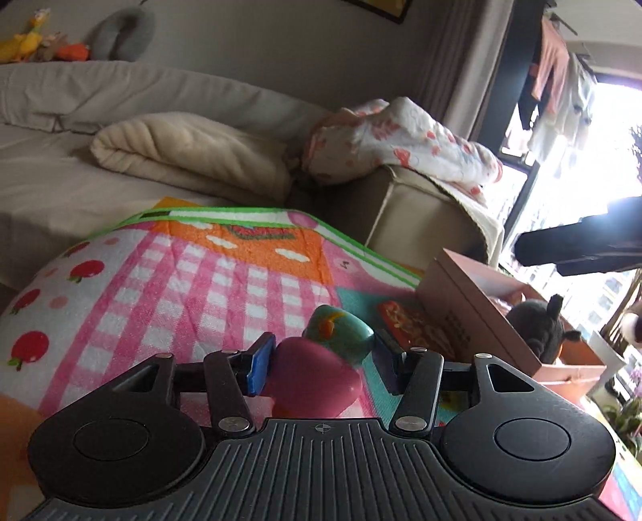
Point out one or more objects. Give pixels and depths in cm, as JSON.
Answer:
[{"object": "red snack packet", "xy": [417, 325], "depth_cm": 27.5}, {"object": "folded cream blanket", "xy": [188, 152], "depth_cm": 50.7}, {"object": "colourful play mat", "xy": [160, 289], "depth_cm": 19.0}, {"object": "black plush", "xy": [537, 329], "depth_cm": 20.4}, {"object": "pink cardboard box", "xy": [473, 317], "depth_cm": 25.4}]

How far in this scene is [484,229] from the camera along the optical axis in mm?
420

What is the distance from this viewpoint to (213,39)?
33.47 inches

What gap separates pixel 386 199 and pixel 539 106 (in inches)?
70.86

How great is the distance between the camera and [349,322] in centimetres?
13.4

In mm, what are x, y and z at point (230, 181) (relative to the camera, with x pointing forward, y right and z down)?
(538, -173, -157)

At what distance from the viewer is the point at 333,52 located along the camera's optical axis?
3.120ft

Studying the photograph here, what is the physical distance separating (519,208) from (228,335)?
9.605 feet

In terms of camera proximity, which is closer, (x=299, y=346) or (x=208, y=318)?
(x=299, y=346)

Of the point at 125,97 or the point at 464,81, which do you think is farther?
the point at 125,97

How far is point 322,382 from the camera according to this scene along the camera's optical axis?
0.118m

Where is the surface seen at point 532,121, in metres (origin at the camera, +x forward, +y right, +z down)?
(1.457, 1.391, -0.948)

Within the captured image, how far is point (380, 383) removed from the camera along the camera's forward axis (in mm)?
205

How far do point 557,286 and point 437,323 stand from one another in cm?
237.1

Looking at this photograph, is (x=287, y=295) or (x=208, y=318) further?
(x=287, y=295)

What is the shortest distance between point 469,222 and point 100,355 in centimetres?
49.2

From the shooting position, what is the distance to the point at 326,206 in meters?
0.665

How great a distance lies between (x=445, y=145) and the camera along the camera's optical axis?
0.492 m
